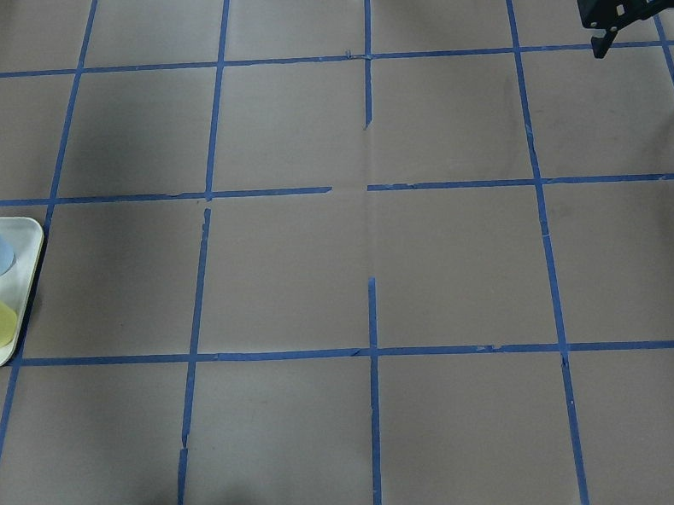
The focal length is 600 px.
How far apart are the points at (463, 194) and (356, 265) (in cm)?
18.8
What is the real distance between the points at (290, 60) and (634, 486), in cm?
77.3
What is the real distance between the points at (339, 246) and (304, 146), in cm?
17.5
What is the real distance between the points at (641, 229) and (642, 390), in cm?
21.9
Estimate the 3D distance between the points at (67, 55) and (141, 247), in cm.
39.6
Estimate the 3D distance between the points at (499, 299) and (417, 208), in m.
0.172
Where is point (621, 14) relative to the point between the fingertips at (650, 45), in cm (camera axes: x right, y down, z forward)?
-4.9, -1.0, -5.5
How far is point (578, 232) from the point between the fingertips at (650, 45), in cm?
36.9
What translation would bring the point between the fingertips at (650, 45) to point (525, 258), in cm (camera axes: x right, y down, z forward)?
-2.2, 21.6, 30.5
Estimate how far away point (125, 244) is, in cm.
86.9
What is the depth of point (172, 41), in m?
1.023
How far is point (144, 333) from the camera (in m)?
0.810
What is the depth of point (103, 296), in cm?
83.5
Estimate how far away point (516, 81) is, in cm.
94.6
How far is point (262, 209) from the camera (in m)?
0.879
